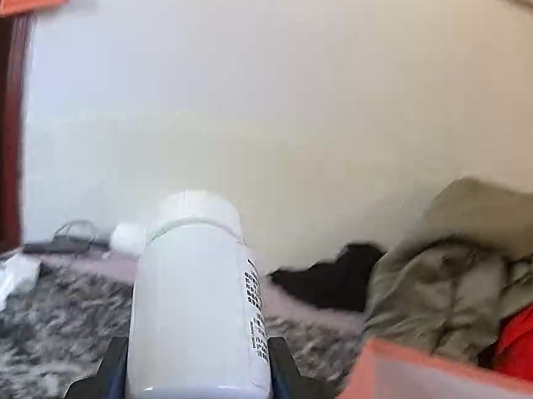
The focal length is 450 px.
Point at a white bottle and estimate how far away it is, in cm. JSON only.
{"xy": [198, 374], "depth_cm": 8.5}
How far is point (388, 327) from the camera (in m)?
0.67
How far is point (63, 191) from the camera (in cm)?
107.2
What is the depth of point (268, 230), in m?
0.98
